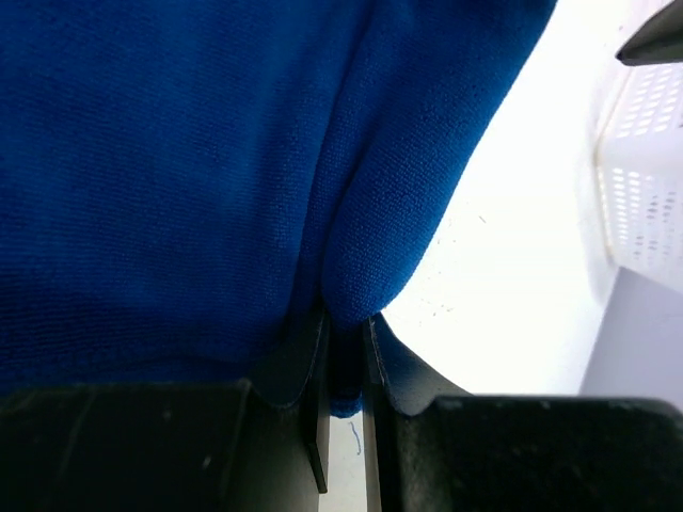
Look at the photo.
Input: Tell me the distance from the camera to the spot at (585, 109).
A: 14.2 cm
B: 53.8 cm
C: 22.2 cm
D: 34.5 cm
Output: D
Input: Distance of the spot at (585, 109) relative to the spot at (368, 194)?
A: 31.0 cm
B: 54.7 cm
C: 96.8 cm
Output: A
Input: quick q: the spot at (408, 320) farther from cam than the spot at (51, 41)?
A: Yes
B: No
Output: A
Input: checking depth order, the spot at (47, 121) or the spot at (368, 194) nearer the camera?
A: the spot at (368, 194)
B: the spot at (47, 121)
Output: B
